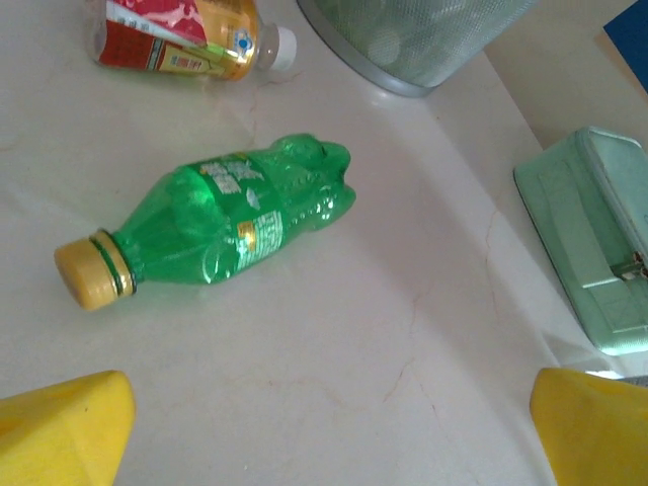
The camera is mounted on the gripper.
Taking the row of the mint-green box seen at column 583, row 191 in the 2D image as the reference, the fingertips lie below it.
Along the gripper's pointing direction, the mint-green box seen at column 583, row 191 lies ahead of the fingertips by 33.8 cm.
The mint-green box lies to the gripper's right.
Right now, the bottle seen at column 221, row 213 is 11.1 cm from the gripper tips.
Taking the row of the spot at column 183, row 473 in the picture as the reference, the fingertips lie above it.
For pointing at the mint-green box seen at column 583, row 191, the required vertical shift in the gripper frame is down.
